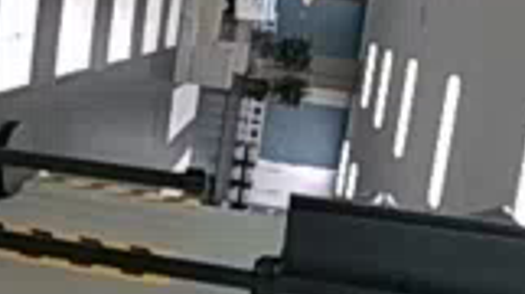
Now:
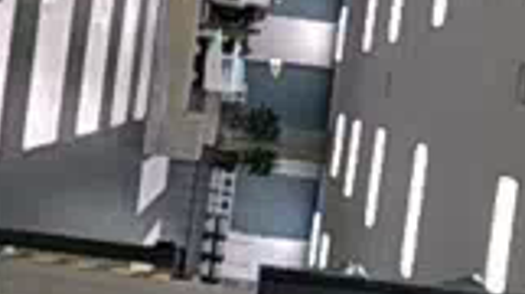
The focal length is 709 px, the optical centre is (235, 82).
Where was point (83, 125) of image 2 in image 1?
[114, 53]
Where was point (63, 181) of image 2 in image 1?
[95, 107]
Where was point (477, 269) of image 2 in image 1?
[507, 201]
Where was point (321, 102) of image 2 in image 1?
[353, 32]
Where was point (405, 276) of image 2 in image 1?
[433, 206]
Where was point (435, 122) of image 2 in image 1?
[471, 53]
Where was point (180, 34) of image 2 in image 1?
out of view
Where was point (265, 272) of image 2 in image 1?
[295, 201]
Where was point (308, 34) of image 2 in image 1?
out of view
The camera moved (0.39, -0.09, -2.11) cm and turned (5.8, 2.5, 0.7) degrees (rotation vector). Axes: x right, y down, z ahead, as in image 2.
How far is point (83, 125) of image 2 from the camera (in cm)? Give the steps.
Same point in image 1: (114, 53)
Lens distortion: small
With the camera's turn undone = (114, 53) rotated by (-5.8, -2.5, -0.7) degrees = (82, 127)
Shift in y = 127 − 125 = 2 px, too small to triangulate
Depth ≈ 445.5 cm
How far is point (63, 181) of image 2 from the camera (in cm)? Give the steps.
Same point in image 1: (95, 107)
Lens distortion: small
With the camera's turn undone = (95, 107) rotated by (-5.8, -2.5, -0.7) degrees = (62, 182)
Shift in x = 62 − 63 = -1 px, too small to triangulate
Depth ≈ 418.7 cm
